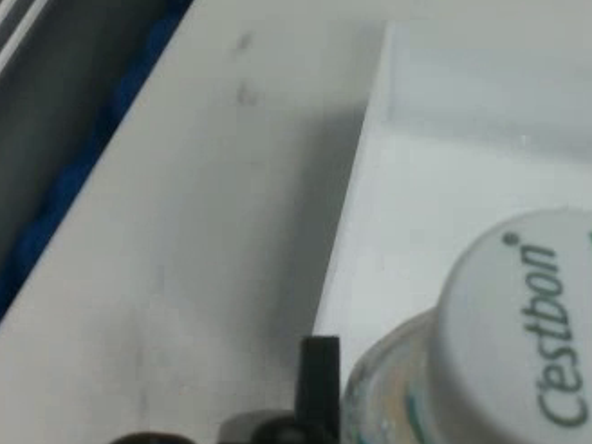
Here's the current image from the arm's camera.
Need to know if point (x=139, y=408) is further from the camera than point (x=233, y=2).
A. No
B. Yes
A. No
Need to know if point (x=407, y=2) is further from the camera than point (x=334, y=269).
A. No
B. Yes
B. Yes
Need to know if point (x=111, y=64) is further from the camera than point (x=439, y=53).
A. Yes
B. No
A. Yes
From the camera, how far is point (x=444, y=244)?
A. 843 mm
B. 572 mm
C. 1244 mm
B. 572 mm
